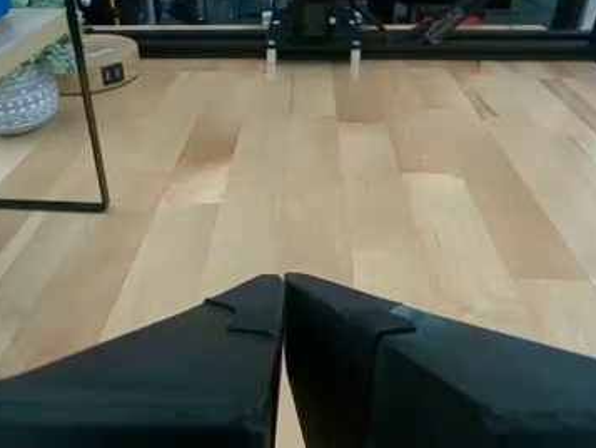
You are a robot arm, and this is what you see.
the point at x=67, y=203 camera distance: 44.6 cm
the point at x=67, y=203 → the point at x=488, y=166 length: 38.7 cm
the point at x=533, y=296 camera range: 37.8 cm
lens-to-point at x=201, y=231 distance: 41.9 cm
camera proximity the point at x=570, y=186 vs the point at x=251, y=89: the point at x=570, y=186
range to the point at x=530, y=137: 59.4 cm
